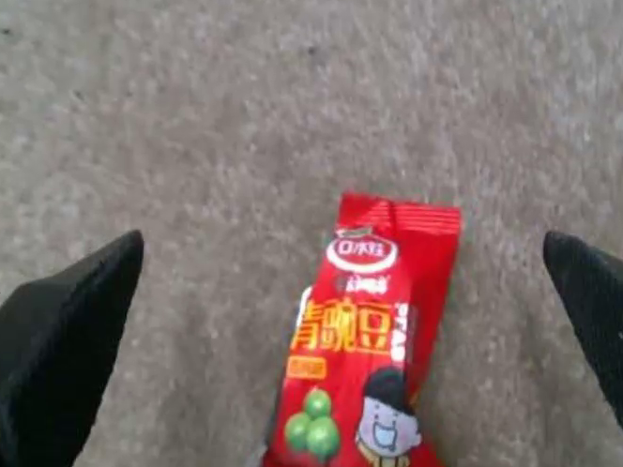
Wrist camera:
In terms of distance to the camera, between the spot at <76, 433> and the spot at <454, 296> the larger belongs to the spot at <454, 296>.
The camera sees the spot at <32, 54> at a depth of 16.2 cm.
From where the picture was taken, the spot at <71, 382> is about 8.7 cm away.
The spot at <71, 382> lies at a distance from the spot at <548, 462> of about 13.3 cm.
